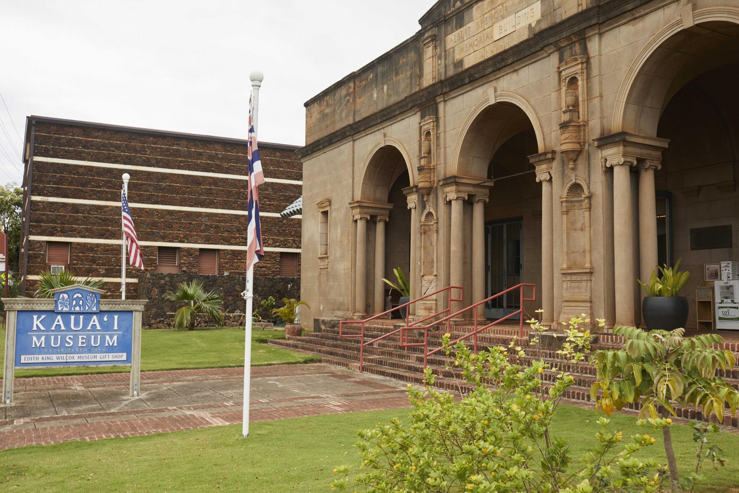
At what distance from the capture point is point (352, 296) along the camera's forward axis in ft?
63.4

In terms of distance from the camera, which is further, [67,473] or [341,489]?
[67,473]

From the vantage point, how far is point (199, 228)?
3375cm

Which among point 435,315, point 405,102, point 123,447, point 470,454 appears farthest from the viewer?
point 405,102

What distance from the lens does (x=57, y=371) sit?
1358 cm

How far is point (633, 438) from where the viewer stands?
346 centimetres

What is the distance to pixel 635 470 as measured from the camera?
3.24 m

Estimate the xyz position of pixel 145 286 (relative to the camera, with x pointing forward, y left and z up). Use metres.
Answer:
(29.58, 10.14, -1.80)

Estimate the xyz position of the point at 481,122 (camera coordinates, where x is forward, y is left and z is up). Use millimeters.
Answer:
(15180, -2596, 2873)

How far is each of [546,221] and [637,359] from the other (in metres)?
8.51

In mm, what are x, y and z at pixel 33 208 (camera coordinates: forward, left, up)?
(29906, 15376, 1734)

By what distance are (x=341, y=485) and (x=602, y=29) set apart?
1037cm

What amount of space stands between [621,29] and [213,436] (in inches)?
372

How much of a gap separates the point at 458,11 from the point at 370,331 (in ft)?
26.5

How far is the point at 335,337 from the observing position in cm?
1777

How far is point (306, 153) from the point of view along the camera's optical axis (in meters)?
22.4

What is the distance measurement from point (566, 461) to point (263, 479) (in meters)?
2.78

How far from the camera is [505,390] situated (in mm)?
4324

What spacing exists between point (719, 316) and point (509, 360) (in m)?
4.96

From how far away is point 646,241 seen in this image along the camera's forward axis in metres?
11.2

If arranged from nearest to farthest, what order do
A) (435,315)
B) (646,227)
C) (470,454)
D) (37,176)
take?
(470,454), (646,227), (435,315), (37,176)

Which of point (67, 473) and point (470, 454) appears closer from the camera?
point (470, 454)

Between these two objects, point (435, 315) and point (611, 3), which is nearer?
point (611, 3)
